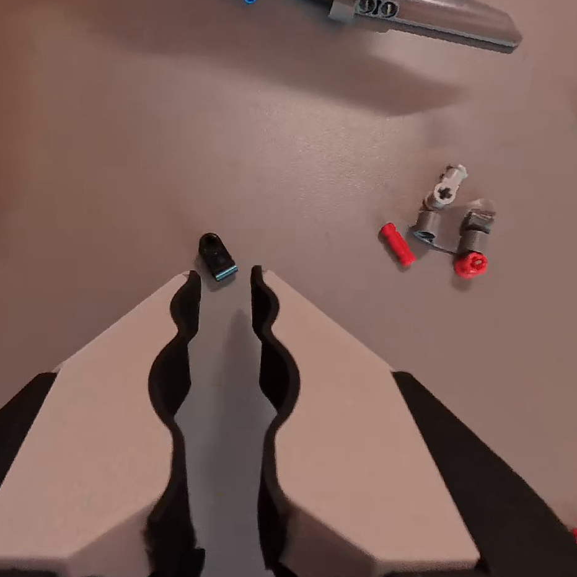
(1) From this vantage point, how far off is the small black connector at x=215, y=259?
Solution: 16.6cm
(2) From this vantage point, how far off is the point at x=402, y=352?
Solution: 17.4cm
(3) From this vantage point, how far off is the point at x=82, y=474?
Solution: 6.9cm
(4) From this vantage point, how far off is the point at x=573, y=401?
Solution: 17.9cm
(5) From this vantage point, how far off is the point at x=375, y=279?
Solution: 17.7cm
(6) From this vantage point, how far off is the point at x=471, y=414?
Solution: 17.3cm
